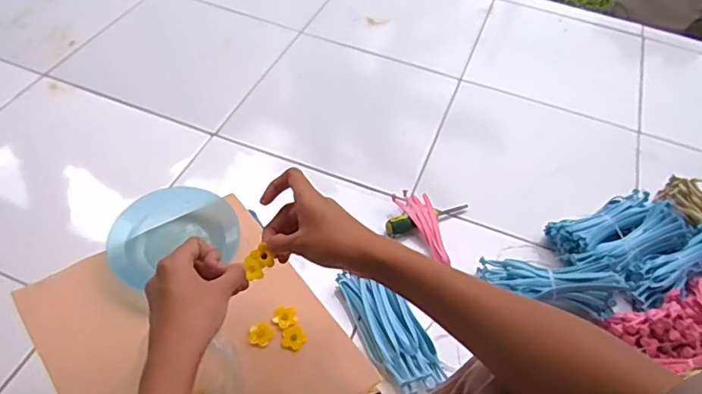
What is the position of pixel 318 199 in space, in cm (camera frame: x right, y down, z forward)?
(-2.7, 0.2, 43.9)

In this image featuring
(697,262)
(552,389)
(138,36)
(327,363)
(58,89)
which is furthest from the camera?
(138,36)

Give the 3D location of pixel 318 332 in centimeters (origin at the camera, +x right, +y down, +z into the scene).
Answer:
(-3.2, 13.2, 51.3)

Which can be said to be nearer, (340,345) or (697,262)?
(340,345)

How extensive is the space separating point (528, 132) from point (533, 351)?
0.872 m

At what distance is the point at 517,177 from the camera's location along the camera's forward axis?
1.170 meters

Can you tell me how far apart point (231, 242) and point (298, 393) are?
17.3 centimetres

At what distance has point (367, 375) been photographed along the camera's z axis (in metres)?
0.491

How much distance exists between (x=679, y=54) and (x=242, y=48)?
1065mm

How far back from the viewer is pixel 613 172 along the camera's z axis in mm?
1036

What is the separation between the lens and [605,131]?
3.415 feet

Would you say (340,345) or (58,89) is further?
(58,89)

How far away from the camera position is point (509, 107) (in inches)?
43.82

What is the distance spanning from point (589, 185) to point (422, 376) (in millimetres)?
595

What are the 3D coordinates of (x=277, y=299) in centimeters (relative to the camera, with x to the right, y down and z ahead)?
(-7.4, 10.4, 53.0)

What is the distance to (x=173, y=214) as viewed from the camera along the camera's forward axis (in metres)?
0.566

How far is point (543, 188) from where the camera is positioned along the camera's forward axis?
1144mm

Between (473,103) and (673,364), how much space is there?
646mm

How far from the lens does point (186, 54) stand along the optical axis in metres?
1.163

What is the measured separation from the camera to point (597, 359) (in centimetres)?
29.7

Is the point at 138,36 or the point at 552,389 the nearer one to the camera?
the point at 552,389

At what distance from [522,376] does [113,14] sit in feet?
3.905

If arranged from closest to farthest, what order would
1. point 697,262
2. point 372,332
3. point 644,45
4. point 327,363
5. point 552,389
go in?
point 552,389
point 327,363
point 372,332
point 697,262
point 644,45
